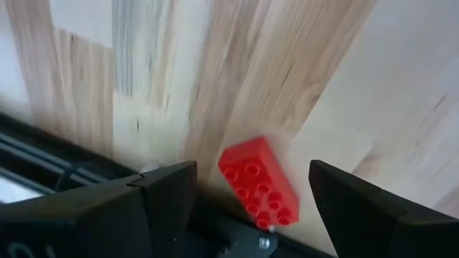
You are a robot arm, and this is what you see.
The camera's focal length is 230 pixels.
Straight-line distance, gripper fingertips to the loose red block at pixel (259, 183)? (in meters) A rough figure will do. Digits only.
0.04
